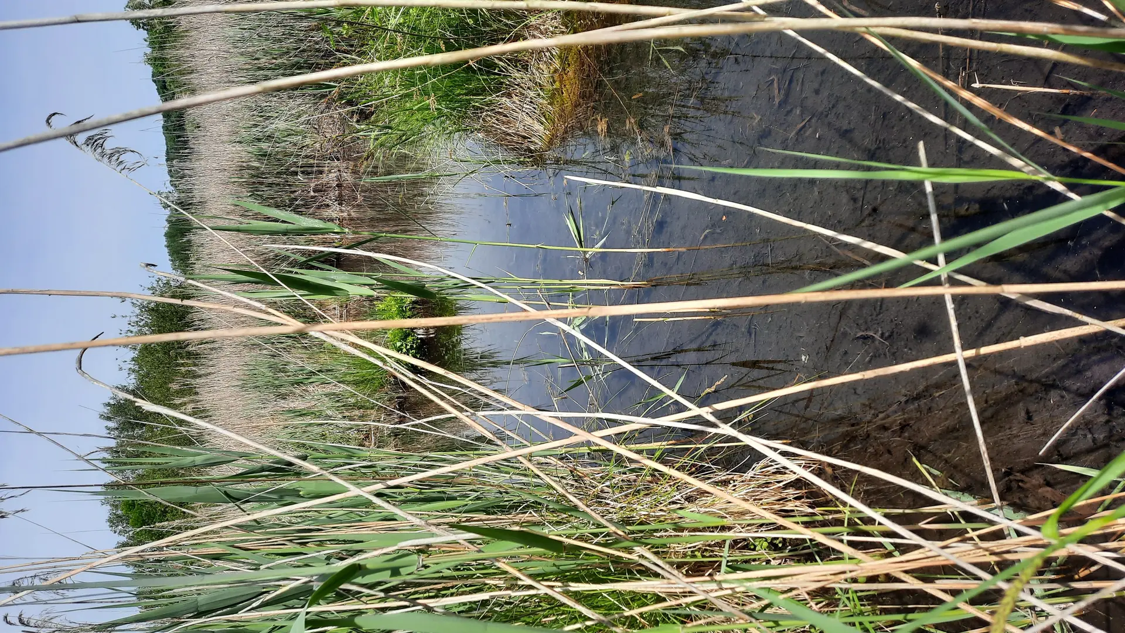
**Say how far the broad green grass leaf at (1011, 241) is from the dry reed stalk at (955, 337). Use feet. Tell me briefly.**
Estimated: 1.1 ft.

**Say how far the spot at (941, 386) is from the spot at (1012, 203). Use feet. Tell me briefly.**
Estimated: 1.3 ft.

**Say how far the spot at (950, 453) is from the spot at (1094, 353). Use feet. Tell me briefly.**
Estimated: 1.1 ft.

